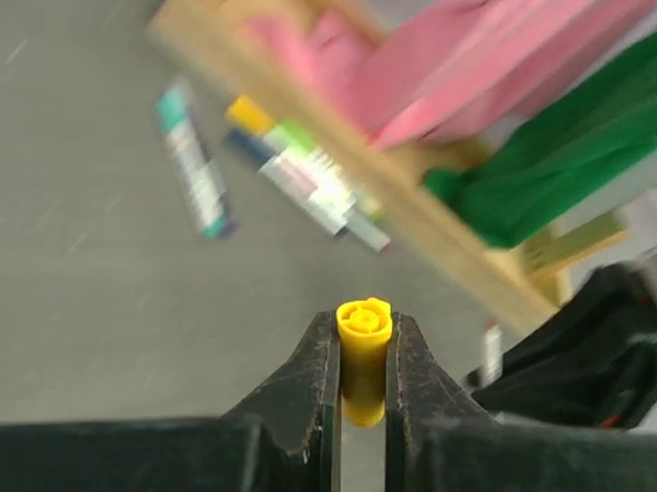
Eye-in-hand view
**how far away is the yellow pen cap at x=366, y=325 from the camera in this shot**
That's 11.8 cm.

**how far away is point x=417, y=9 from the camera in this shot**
That's 87.2 cm.

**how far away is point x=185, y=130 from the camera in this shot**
That's 46.6 cm.

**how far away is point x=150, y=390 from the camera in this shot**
That's 35.0 cm.

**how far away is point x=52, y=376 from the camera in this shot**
That's 31.9 cm.

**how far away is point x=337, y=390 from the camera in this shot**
That's 10.4 cm.

